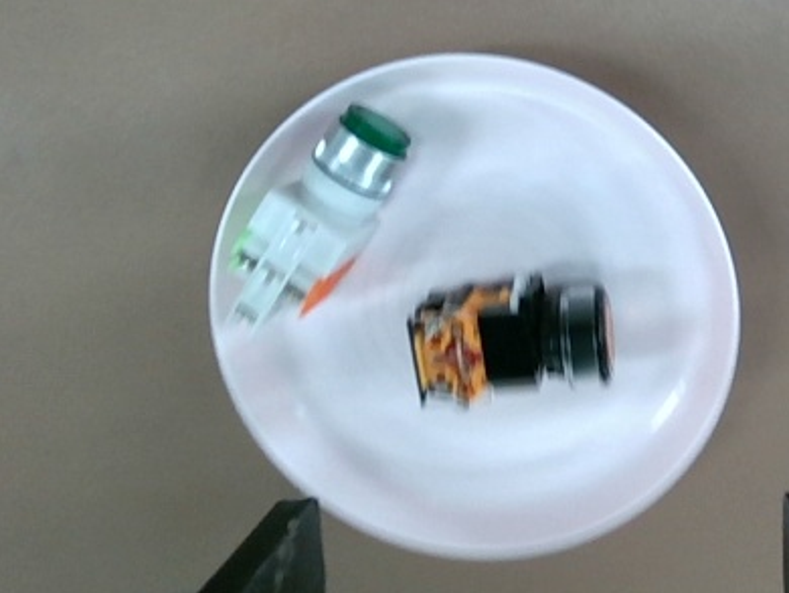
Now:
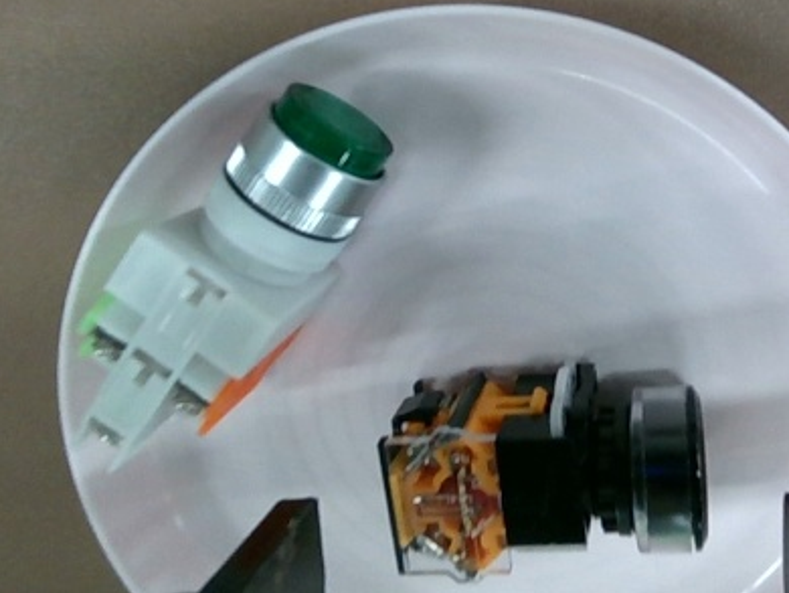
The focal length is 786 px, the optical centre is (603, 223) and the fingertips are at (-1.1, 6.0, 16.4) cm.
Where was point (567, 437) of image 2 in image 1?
[521, 313]
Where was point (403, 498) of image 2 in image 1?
[423, 357]
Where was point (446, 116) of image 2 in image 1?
[444, 121]
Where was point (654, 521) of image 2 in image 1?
[576, 366]
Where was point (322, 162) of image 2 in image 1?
[371, 149]
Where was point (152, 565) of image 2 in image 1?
[265, 412]
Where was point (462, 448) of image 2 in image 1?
[458, 323]
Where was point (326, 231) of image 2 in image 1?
[375, 189]
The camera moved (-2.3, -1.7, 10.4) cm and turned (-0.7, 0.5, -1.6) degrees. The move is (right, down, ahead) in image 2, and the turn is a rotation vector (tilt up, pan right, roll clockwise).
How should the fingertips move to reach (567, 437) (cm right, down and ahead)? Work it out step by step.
Match in image 1: (521, 313)
Lens distortion: small
With the camera's turn undone = (521, 313) rotated by (0.7, -0.5, 1.6) degrees = (512, 301)
Disparity in y = 301 − 437 = -136 px
Pixels from centre = 301 − 223 = 78 px
Depth = (focal length × move down − pixels from centre × move ahead) ÷ disparity = (786 × (-1.7) − 78 × 10.4) ÷ (-136) = (-1336.2 − 811.2) ÷ (-136) = -2147.4 ÷ (-136) = 15.8 cm
Right of the camera = (x − centre x) × depth ÷ focal length = (567 − 603) × 15.8 ÷ 786 = -0.7 cm
Down from the camera = (y − centre y) × depth ÷ focal length = (437 − 223) × 15.8 ÷ 786 = 4.3 cm
Offset = (right, down, depth) − fingertips = (-0.7, 4.3, 15.8) − (-1.1, 6.0, 16.4) = (0.4, -1.7, -0.6) cm
Between the fingers? maybe
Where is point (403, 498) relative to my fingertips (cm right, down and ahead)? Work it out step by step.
Match in image 1: (423, 357)
Lens distortion: small
With the camera's turn undone = (423, 357) rotated by (0.7, -0.5, 1.6) degrees = (413, 342)
Disparity in y = 342 − 498 = -156 px
Pixels from centre = 342 − 223 = 119 px
Depth = (focal length × move down − pixels from centre × move ahead) ÷ disparity = (786 × (-1.7) − 119 × 10.4) ÷ (-156) = (-1336.2 − 1237.6) ÷ (-156) = -2573.8 ÷ (-156) = 16.5 cm
Right of the camera = (x − centre x) × depth ÷ focal length = (403 − 603) × 16.5 ÷ 786 = -4.2 cm
Down from the camera = (y − centre y) × depth ÷ focal length = (498 − 223) × 16.5 ÷ 786 = 5.8 cm
Offset = (right, down, depth) − fingertips = (-4.2, 5.8, 16.5) − (-1.1, 6.0, 16.4) = (-3.1, -0.2, 0.1) cm
Between the fingers? maybe
